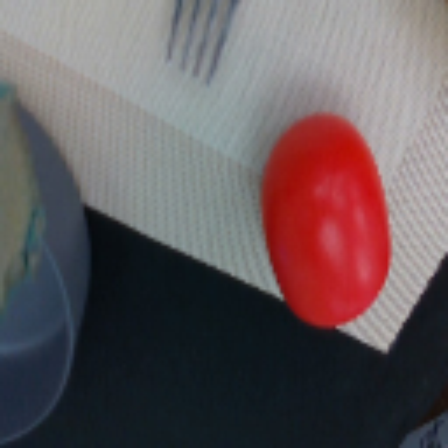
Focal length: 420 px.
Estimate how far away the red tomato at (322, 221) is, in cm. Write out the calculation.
True size ≈ 4.7 cm
Edges: (268, 230), (386, 211)
Size in pixels = √((386 - 268)² + (230 - 211)²) = 120 px
Depth = focal length · true size / size in pixels = 420 · 4.7 / 120 = 16.4 cm
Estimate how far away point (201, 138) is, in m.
0.191
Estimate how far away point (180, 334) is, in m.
0.242
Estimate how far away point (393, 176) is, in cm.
19.9
